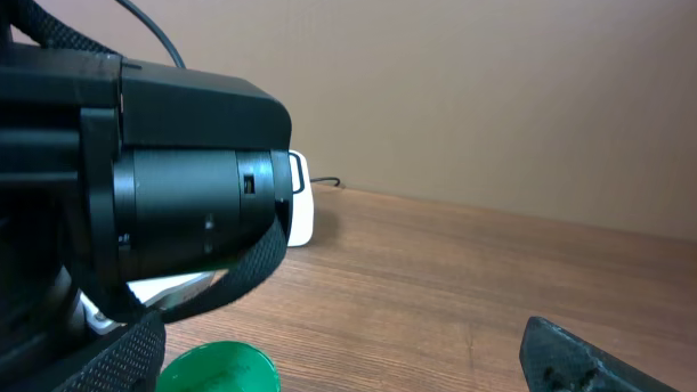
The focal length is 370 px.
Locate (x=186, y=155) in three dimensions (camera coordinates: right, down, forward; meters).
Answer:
(-0.049, -0.012, 0.111)

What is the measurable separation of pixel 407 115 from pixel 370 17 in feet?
0.497

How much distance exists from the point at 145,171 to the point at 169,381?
13.9 cm

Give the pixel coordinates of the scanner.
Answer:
(301,211)

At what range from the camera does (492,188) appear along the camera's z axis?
1.979 feet

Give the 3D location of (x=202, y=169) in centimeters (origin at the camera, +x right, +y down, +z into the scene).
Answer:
(-4.4, -0.8, 11.1)

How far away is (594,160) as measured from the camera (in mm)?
557

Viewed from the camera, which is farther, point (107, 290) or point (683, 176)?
point (683, 176)

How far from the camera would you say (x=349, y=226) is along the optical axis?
1.710 feet

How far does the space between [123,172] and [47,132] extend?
2.0cm

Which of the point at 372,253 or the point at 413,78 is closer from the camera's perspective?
the point at 372,253

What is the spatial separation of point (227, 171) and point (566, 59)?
1.798ft

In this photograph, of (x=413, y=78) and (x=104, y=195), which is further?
(x=413, y=78)

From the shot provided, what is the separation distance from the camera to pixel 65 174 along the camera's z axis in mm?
95

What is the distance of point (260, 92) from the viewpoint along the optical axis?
0.410 feet

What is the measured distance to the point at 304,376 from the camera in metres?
0.295

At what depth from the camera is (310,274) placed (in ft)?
1.366

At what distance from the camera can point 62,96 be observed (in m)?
0.089
